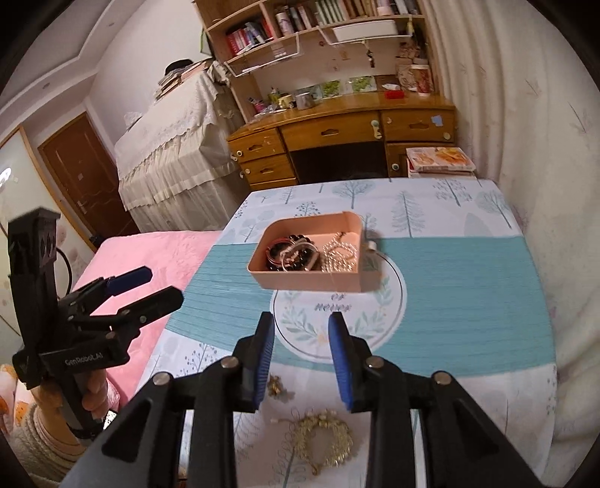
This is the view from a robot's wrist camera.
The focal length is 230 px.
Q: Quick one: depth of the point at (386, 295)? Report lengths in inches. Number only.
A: 11.9
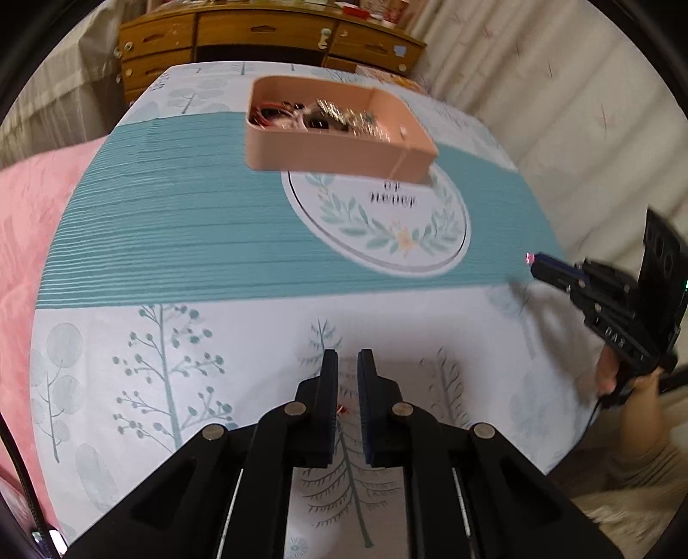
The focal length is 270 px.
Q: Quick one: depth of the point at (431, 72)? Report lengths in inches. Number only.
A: 27.8
